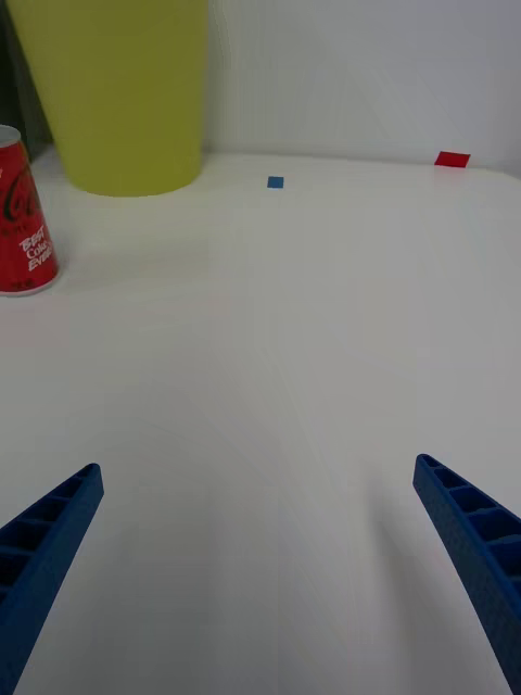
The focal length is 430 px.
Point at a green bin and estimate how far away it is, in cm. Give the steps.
Pixel: (121, 88)
Edge pixels: (39, 98), (203, 98)
Size in pixels = 203 − 39 = 164 px
Real size ≈ 16.1 cm
Depth = focal length × real size / size in pixels = 430 × 16.1 / 164 = 42.2 cm
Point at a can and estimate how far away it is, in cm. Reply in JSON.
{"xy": [25, 216], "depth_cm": 27.9}
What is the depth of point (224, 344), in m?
0.283
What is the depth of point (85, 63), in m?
0.367
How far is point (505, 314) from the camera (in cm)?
32.8
